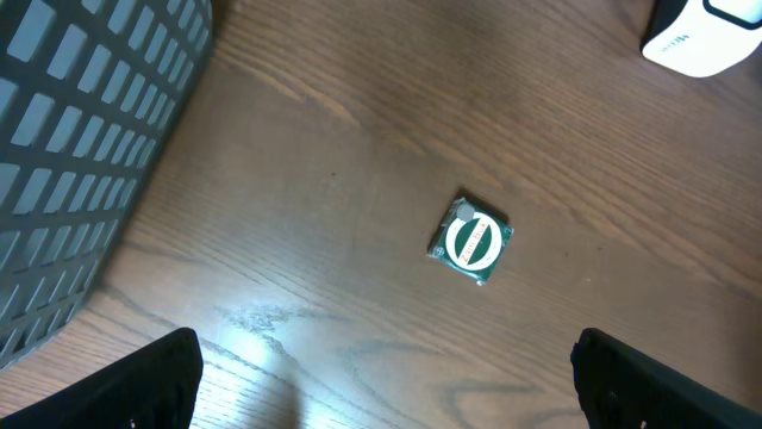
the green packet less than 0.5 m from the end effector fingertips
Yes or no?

Yes

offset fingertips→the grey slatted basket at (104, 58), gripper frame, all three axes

0.154 m to the left, 0.057 m up, 0.155 m forward

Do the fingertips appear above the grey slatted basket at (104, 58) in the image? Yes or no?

No

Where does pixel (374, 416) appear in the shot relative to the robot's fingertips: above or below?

Below

